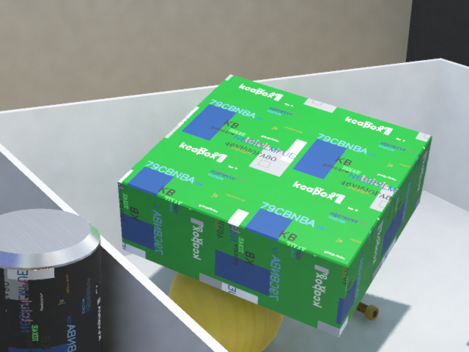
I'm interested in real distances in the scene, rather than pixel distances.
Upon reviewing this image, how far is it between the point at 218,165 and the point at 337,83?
0.799ft

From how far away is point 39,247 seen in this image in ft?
1.163

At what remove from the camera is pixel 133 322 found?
1.223 feet

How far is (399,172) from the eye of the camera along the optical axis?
18.99 inches

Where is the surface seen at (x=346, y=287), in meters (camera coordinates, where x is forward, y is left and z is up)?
(0.436, -0.054, -0.054)

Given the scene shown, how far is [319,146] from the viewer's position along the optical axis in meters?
0.500

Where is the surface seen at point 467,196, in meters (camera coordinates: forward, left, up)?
(0.750, -0.193, -0.017)

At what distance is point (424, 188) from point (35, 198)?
0.428m

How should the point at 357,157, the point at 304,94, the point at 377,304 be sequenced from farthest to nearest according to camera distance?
the point at 304,94 → the point at 377,304 → the point at 357,157

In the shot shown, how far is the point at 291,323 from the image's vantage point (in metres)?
0.568

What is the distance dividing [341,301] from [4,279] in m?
0.169

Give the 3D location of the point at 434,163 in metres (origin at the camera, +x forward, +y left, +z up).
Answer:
(0.778, -0.172, 0.010)

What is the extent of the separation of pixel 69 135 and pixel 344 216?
0.221 m

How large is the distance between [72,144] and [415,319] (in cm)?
25.1

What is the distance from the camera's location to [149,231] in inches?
19.00

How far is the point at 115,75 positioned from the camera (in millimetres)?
3464

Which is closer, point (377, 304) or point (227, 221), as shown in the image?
point (227, 221)

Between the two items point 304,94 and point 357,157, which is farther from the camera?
point 304,94

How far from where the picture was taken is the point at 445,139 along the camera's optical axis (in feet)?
2.497

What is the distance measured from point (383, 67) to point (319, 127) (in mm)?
227

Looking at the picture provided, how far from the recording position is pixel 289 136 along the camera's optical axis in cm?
50.6

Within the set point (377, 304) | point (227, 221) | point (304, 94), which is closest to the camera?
point (227, 221)
